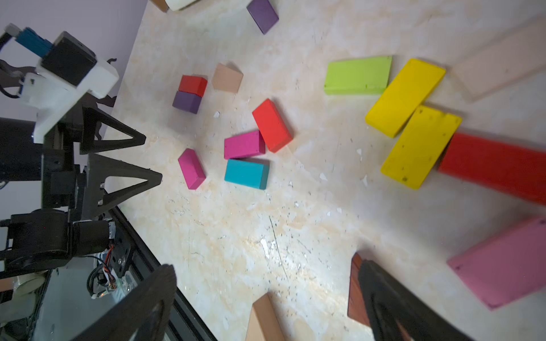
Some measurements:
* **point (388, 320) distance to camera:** 0.080 metres
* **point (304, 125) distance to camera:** 0.233 metres
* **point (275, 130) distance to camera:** 0.236 metres
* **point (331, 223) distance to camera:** 0.199 metres
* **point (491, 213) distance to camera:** 0.142 metres
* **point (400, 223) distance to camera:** 0.169 metres
